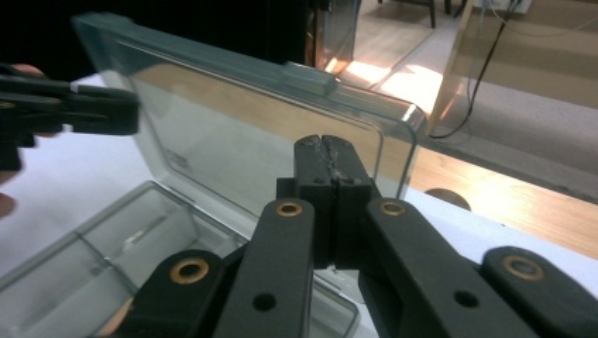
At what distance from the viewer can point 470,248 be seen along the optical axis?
25.6cm

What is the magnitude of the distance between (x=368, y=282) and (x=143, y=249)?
18.7cm

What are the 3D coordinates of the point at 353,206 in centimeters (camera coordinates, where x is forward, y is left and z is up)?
(8.2, -1.5, -1.0)

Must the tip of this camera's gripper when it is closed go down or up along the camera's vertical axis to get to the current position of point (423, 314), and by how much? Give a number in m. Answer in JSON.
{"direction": "down", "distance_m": 0.018}

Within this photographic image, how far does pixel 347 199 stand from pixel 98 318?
21.1 centimetres

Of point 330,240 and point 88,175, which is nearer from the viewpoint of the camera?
point 330,240

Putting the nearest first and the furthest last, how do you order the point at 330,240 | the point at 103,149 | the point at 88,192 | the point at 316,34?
the point at 330,240 → the point at 88,192 → the point at 103,149 → the point at 316,34

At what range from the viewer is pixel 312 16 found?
1436 millimetres

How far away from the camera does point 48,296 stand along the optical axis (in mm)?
208

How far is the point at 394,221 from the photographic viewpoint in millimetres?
71

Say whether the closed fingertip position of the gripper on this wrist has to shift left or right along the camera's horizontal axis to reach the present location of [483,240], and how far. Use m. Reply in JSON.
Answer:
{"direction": "right", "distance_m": 0.150}

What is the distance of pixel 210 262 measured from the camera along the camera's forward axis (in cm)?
6.1

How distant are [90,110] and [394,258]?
212mm

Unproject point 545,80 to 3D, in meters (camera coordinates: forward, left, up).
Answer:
(1.150, -0.932, 0.332)

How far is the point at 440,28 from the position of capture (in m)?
2.84

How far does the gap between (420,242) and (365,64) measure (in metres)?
2.35

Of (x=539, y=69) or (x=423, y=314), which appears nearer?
(x=423, y=314)

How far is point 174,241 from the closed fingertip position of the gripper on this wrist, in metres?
0.17

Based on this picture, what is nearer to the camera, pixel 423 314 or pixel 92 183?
pixel 423 314

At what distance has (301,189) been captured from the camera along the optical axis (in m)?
0.08

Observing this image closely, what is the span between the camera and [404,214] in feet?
0.24

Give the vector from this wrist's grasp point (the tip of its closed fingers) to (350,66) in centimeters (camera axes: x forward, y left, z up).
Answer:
(209.4, -36.6, 74.1)

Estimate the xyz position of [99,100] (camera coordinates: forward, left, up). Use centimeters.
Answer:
(19.7, 12.9, 4.4)

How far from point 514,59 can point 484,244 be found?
1230mm

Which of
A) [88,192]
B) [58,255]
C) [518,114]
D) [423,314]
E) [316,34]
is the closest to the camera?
[423,314]

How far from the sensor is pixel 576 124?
5.404ft

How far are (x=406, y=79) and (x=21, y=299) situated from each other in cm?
216.5
